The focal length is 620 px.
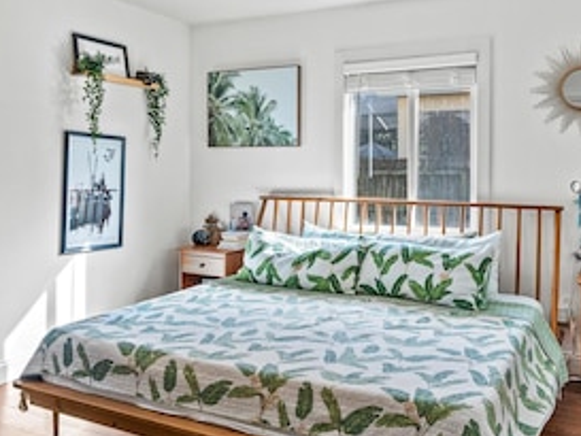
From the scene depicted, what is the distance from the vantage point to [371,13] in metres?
4.50

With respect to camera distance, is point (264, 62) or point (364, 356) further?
point (264, 62)

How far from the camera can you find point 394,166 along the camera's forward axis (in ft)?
14.9

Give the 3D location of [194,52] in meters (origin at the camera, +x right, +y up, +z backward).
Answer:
(-0.83, 1.44, -5.18)

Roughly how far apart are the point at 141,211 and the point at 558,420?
307 centimetres

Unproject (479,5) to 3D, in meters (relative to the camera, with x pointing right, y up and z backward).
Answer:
(1.27, 1.45, -4.17)

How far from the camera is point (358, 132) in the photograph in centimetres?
467

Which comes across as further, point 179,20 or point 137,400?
point 179,20

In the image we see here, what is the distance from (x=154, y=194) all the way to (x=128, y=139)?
0.53 m

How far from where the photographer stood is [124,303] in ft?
15.4

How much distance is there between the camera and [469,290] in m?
3.47

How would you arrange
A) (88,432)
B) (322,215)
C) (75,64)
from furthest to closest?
(322,215) > (75,64) > (88,432)

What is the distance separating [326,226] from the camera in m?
4.71

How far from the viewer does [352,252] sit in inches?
149

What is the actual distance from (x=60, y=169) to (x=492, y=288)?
278 cm

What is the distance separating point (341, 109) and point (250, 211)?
110 cm

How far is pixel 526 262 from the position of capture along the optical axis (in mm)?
4147

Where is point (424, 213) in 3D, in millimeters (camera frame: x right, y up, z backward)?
(916, 47, -4401)

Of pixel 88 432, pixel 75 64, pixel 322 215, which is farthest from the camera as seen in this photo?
pixel 322 215

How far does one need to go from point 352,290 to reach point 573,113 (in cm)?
180

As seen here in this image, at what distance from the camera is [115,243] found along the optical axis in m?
4.52

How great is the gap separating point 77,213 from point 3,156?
0.71 m
